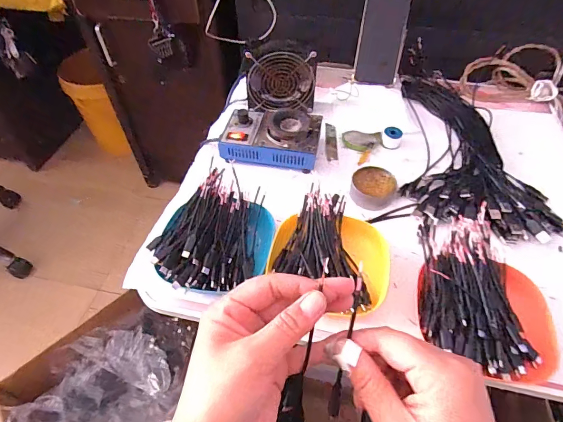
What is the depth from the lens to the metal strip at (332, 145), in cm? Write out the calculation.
Edges: (328, 123), (331, 162)
Actual size across the view ≈ 6.5 cm
Apparent size = √((331 − 328)² + (162 − 123)²) = 39 px
Focal length ≈ 370 px
Distance from the camera = focal length × actual size ÷ apparent size = 370 × 6.5 ÷ 39 = 61.7 cm
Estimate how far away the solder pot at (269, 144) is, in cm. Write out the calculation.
Edges: (223, 130), (319, 143)
Actual size across the view ≈ 15.1 cm
Apparent size = √((319 − 223)² + (143 − 130)²) = 97 px
Distance from the camera = focal length × actual size ÷ apparent size = 370 × 15.1 ÷ 97 = 57.6 cm
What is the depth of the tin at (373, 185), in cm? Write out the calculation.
Edges: (350, 188), (397, 188)
Actual size across the view ≈ 6.9 cm
Apparent size = 397 − 350 = 47 px
Distance from the camera = focal length × actual size ÷ apparent size = 370 × 6.9 ÷ 47 = 54.3 cm
